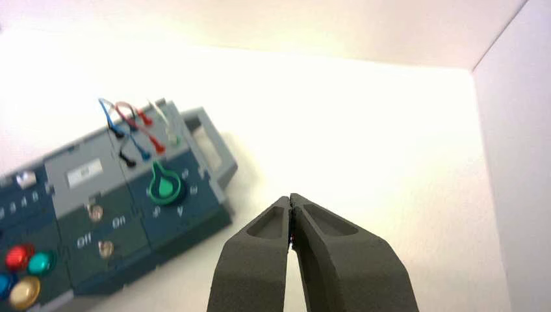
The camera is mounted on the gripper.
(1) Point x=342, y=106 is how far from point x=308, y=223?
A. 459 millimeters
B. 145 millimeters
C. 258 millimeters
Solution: A
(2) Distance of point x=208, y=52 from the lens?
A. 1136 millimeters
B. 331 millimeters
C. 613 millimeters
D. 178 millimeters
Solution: C
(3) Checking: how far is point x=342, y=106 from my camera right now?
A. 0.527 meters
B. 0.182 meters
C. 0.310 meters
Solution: A
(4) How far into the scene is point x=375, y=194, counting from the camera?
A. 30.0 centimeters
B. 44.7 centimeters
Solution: B
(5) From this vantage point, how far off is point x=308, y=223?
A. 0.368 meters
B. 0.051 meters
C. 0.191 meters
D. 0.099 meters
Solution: D
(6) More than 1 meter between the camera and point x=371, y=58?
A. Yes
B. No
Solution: B
